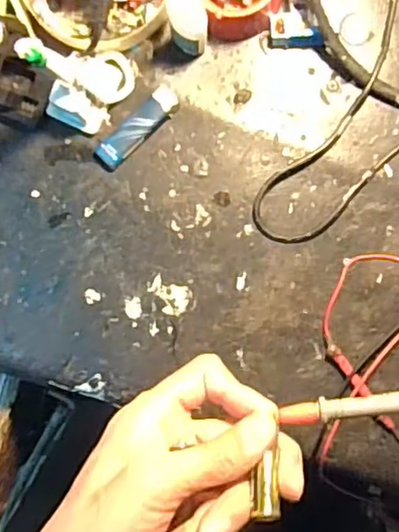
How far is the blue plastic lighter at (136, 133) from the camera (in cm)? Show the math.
Edges: (100, 164), (174, 91)
Actual size ≈ 8.9 cm
Size in pixels = √((174 - 100)² + (164 - 91)²) = 104 px
Focal length ≈ 610 px
Depth = focal length × actual size / size in pixels = 610 × 8.9 / 104 = 52.2 cm
